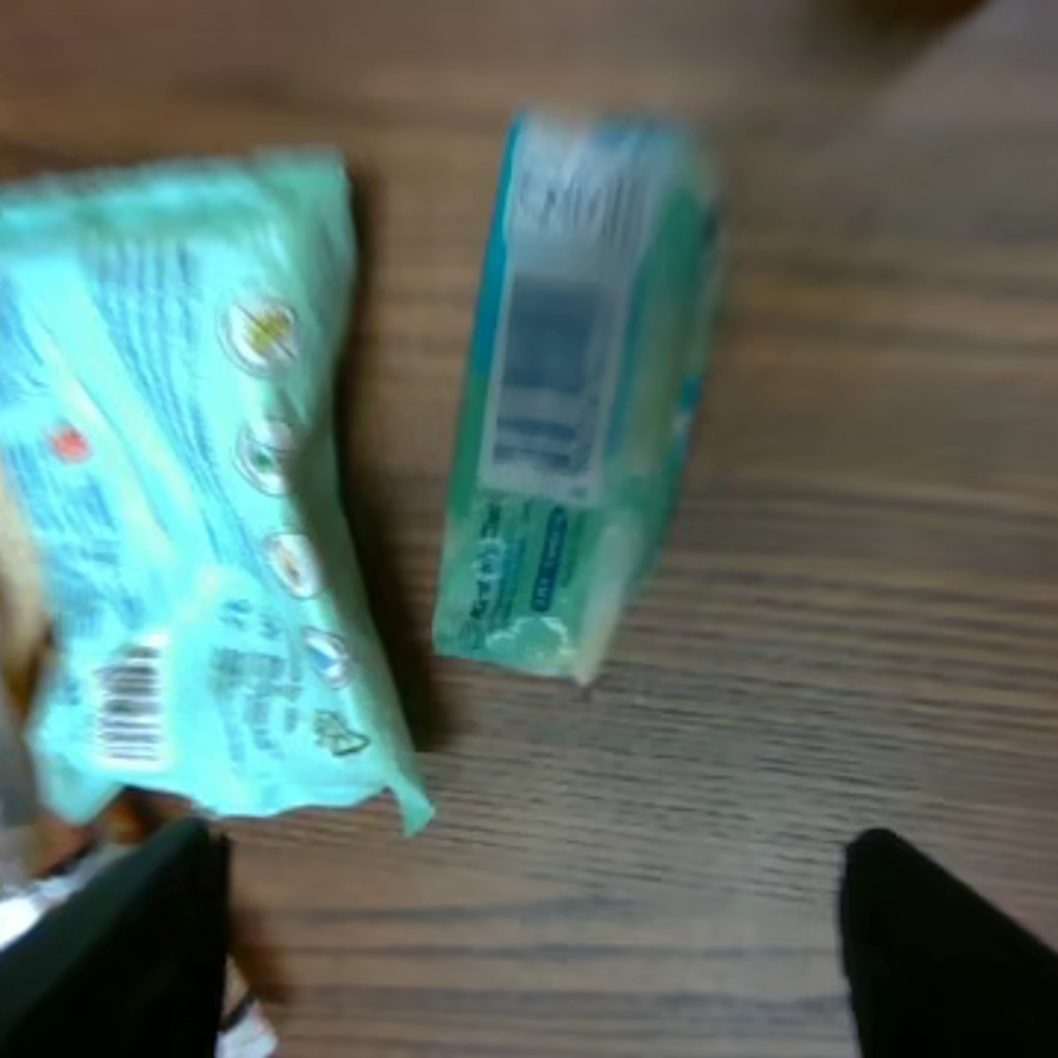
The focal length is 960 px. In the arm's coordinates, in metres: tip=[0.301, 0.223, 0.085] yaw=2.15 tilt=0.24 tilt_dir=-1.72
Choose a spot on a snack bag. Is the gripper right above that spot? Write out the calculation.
Snack bag: at (139, 292)
Spot straight below the gripper: (646, 581)
Offset right in the picture ≈ -0.078 m
Offset up in the picture ≈ 0.055 m
Picture right, in the arm's axes = (cos(yaw), sin(yaw)) = (cos(2.15), sin(2.15)) = (-0.547, 0.837)
Picture up, in the arm's axes = (-sin(yaw), cos(yaw)) = (-0.837, -0.547)
Move = offset right × picture right + offset up × picture up = -0.078 × (-0.547, 0.837) + 0.055 × (-0.837, -0.547) = (-0.003, -0.095) m
Goal = tip + move = (0.301, 0.223) + (-0.003, -0.095) = (0.298, 0.128) m
Distance to move = √((-0.003)² + (-0.095)²) = 0.095 m
Lined up (within 0.02 m)? 0.095 ≥ 0.02, so no
